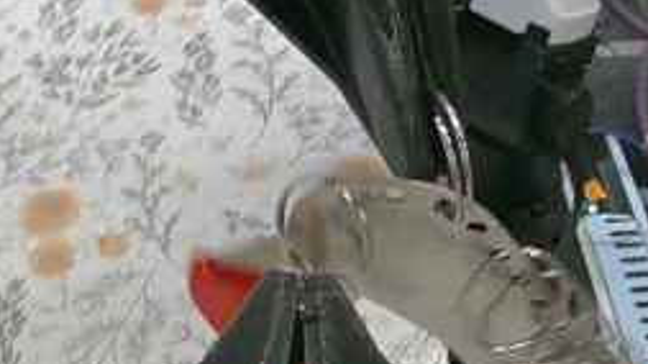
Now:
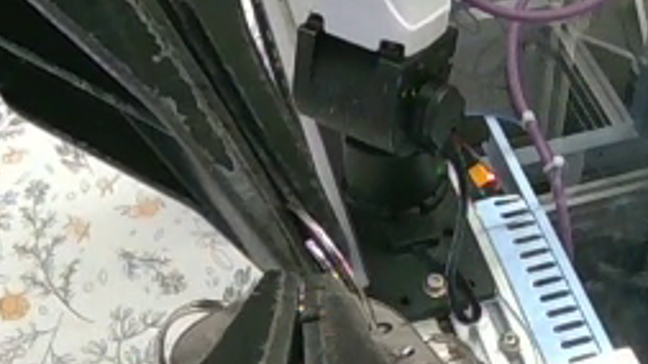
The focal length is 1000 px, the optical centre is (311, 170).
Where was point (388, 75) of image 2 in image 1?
[528, 59]
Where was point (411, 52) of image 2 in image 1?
[554, 42]
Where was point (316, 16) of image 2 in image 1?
out of view
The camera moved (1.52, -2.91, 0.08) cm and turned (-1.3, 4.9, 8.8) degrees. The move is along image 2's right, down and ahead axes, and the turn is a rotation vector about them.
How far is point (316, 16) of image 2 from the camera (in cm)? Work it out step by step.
Same point in image 1: out of view, so can't triangulate
Depth: about 53.1 cm
